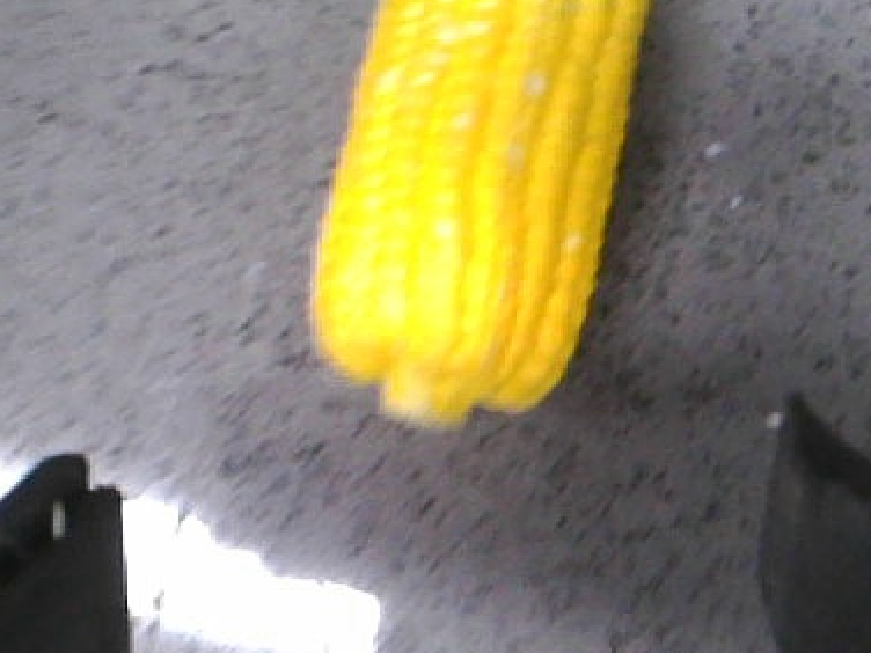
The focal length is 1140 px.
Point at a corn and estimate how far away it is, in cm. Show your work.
Position in the image: (462, 230)
Opposite edges: (375, 19), (632, 71)
Span in the image = √((632 − 375)² + (71 − 19)²) = 262 px
True span ≈ 4.8 cm
Distance = focal length × true span / span in the image = 1140 × 4.8 / 262 = 20.9 cm
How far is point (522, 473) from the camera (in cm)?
23.1
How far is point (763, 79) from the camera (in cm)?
24.1
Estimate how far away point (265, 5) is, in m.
0.245
